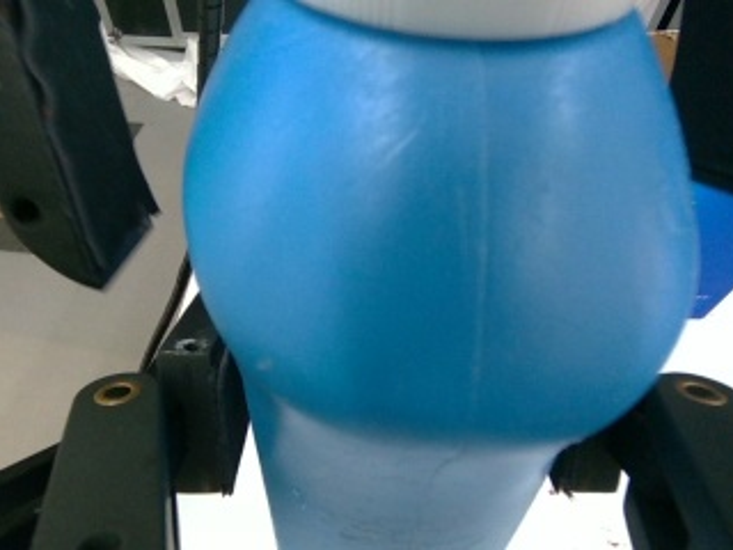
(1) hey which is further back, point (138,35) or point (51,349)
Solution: Point (138,35)
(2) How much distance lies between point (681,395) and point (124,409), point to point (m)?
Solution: 0.081 metres
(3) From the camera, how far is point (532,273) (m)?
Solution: 0.049 metres
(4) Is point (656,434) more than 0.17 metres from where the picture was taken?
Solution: No
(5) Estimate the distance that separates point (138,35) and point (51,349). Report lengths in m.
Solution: 1.274 metres
